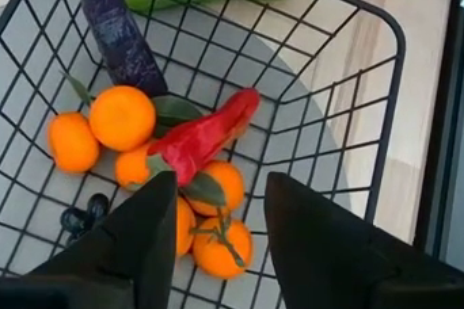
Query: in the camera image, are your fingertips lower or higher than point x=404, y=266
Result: higher
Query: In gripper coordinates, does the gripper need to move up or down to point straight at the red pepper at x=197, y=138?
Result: down
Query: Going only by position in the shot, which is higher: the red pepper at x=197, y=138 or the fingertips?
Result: the red pepper at x=197, y=138
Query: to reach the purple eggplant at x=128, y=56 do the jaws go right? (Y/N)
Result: N
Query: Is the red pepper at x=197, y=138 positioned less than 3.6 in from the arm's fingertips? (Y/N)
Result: N
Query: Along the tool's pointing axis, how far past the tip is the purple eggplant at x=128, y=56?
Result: 21.9 cm
